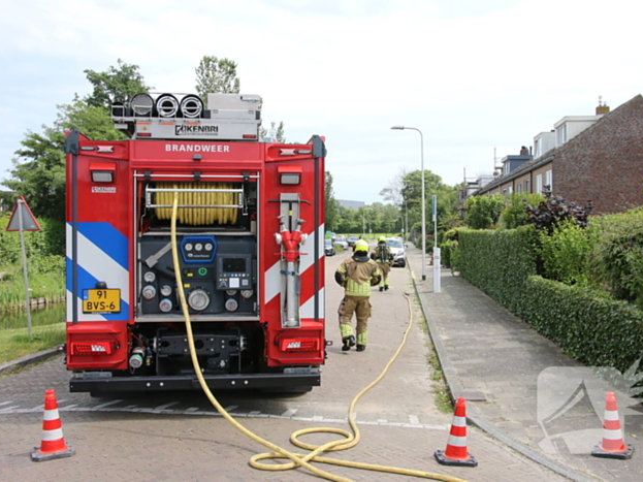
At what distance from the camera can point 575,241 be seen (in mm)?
10411

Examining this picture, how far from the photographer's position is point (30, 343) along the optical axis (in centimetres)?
1081

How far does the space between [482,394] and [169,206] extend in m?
4.30

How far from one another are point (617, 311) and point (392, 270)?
25.5 m

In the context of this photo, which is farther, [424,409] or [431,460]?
[424,409]

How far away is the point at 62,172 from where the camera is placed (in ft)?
126

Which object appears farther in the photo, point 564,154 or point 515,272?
point 564,154

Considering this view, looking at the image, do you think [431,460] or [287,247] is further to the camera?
[287,247]

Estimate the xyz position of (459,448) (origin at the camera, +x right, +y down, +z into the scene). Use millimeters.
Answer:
(1151, 1726, 5030)

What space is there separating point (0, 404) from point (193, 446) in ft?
10.3

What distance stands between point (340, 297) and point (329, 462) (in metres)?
14.8

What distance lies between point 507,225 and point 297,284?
38.0ft

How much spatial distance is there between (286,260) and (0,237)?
2575cm

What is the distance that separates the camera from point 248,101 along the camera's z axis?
666 cm

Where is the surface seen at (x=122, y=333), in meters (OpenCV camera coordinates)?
(-1.96, 0.91, 6.03)

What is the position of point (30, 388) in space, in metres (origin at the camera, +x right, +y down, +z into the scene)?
(-3.77, 1.91, 7.99)

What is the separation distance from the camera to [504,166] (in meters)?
55.0

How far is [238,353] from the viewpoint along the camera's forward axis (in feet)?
20.7

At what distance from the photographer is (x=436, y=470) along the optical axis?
488cm

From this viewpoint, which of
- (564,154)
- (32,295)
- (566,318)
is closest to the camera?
(566,318)

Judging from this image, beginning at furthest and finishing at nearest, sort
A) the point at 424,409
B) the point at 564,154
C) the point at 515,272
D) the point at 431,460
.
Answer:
the point at 564,154, the point at 515,272, the point at 424,409, the point at 431,460

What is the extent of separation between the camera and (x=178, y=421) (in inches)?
245

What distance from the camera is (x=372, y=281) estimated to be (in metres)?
10.5
